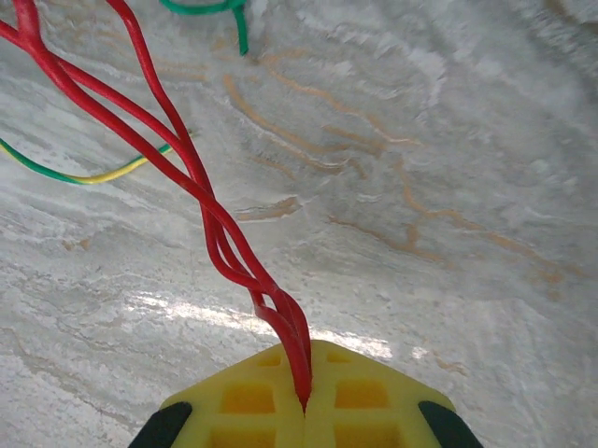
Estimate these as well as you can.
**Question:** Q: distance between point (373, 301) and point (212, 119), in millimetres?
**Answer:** About 89 millimetres apart.

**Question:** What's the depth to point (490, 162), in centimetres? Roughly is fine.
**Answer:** Maybe 12 centimetres.

